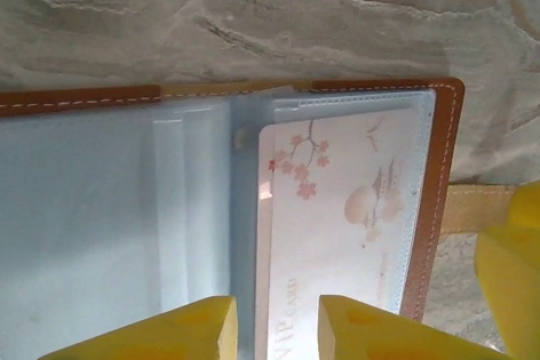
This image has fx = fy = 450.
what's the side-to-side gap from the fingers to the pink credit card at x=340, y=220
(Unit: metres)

Around 0.019 m to the right.

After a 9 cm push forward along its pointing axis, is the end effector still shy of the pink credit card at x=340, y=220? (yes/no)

No

